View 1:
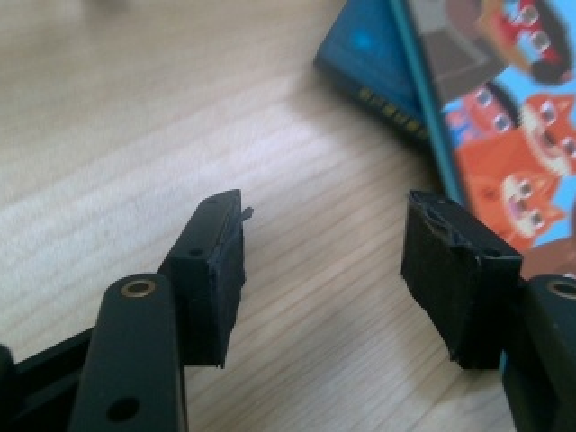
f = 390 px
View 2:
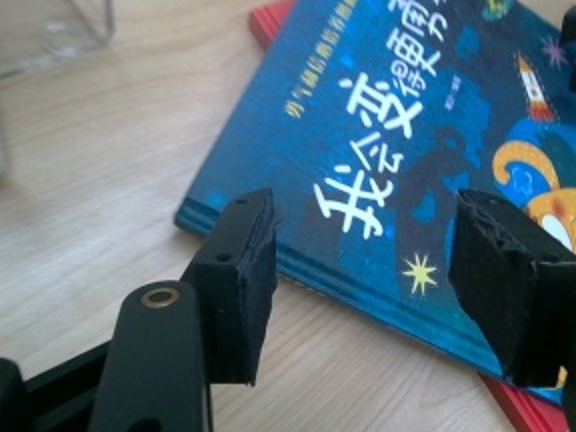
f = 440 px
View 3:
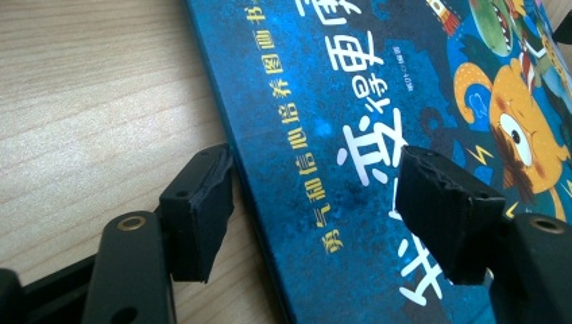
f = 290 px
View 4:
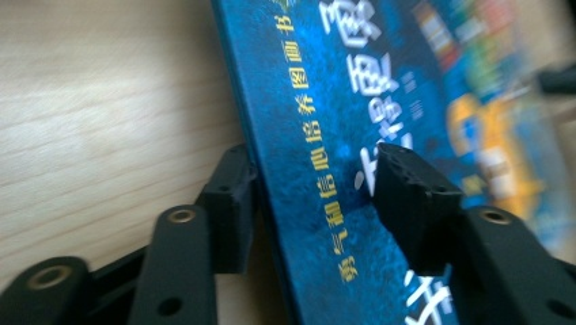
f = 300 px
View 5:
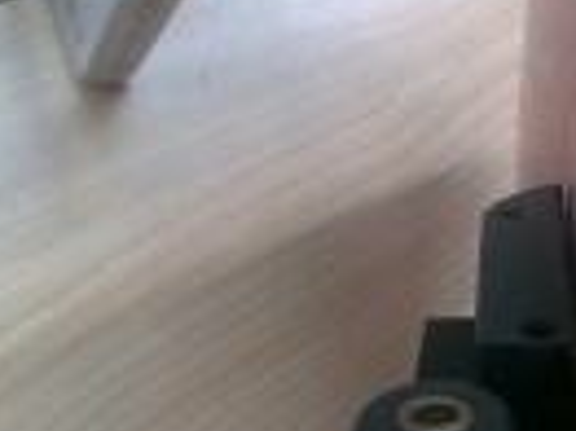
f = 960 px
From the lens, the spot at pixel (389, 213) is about 12.8 in away.
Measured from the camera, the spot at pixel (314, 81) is 12.8 in away.
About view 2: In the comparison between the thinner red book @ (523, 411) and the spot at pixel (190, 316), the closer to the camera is the spot at pixel (190, 316).
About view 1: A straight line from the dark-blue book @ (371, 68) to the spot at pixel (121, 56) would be 3.2 in long.
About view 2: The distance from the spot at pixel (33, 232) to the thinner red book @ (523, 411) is 8.5 in.
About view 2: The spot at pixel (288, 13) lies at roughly 8.4 in from the camera.
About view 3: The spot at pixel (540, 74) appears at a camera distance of 8.2 in.
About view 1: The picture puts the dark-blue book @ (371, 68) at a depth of 5.0 in.
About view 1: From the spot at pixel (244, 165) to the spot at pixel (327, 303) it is 2.0 in.
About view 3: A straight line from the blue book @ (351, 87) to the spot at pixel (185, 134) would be 2.6 in long.
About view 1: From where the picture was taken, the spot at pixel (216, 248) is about 2.9 in away.
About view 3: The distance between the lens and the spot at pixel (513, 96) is 7.2 in.
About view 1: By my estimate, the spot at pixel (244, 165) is 5.0 in from the camera.
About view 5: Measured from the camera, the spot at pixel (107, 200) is 11.9 in away.
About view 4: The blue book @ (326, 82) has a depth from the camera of 4.5 in.
